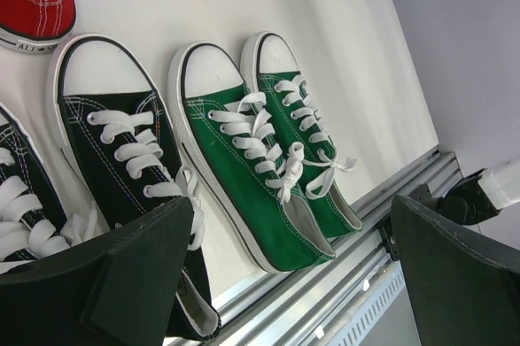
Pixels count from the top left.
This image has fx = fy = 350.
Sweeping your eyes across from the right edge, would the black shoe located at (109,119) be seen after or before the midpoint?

after

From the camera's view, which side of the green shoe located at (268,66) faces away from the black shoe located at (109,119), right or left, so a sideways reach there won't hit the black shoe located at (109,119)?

right

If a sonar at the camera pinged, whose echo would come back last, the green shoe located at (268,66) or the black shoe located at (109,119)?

the green shoe

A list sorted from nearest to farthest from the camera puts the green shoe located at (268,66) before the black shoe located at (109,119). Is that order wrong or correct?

wrong

